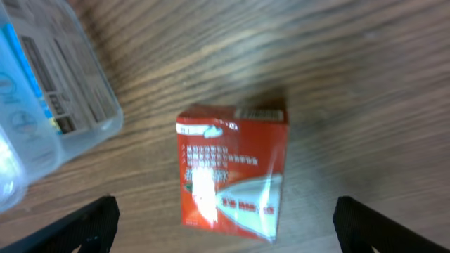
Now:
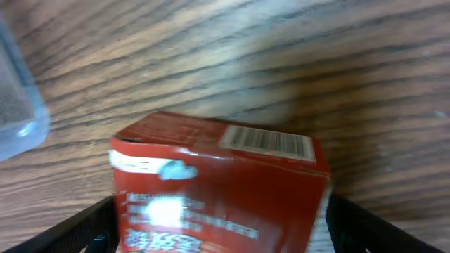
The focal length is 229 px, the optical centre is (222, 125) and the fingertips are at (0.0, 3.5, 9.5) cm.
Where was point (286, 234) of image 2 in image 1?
[271, 159]
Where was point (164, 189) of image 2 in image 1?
[206, 143]
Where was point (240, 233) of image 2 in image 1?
[248, 163]
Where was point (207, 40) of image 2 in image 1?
[221, 61]
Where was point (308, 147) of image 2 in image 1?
[280, 114]
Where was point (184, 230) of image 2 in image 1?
[217, 167]
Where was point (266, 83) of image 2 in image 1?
[255, 83]
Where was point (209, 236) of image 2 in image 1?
[231, 167]
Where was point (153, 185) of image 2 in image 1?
[200, 141]
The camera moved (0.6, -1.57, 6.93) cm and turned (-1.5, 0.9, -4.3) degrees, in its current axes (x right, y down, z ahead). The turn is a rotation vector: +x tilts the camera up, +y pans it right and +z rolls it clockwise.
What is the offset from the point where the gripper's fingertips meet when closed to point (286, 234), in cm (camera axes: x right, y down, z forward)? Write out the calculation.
In image 1: (271, 159)
Lens distortion: small
Corrected for the turn = (271, 159) rotated by (1.5, -0.9, 4.3) degrees = (265, 156)
Shift in y = 156 − 234 = -78 px
Pixels from centre = 156 − 125 = 31 px
Depth = (focal length × move down − pixels from centre × move ahead) ÷ shift = (229 × (-1.57) − 31 × 6.93) ÷ (-78) = (-359.53 − 214.83) ÷ (-78) = -574.36 ÷ (-78) = 7.4 cm
Right of the camera = (x − centre x) × depth ÷ focal length = (286 − 222) × 7.4 ÷ 229 = 2.1 cm
Down from the camera = (y − centre y) × depth ÷ focal length = (234 − 125) × 7.4 ÷ 229 = 3.5 cm
Offset = (right, down, depth) − fingertips = (2.1, 3.5, 7.4) − (0.0, 3.5, 9.5) = (2.1, 0.0, -2.1) cm
Between the fingers? maybe
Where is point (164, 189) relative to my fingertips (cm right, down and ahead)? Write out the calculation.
In image 1: (206, 143)
Lens distortion: small
Corrected for the turn = (206, 143) rotated by (1.5, -0.9, 4.3) degrees = (201, 136)
Shift in y = 136 − 189 = -53 px
Pixels from centre = 136 − 125 = 11 px
Depth = (focal length × move down − pixels from centre × move ahead) ÷ shift = (229 × (-1.57) − 11 × 6.93) ÷ (-53) = (-359.53 − 76.23) ÷ (-53) = -435.76 ÷ (-53) = 8.2 cm
Right of the camera = (x − centre x) × depth ÷ focal length = (164 − 222) × 8.2 ÷ 229 = -2.1 cm
Down from the camera = (y − centre y) × depth ÷ focal length = (189 − 125) × 8.2 ÷ 229 = 2.3 cm
Offset = (right, down, depth) − fingertips = (-2.1, 2.3, 8.2) − (0.0, 3.5, 9.5) = (-2.1, -1.2, -1.3) cm
Between the fingers? maybe
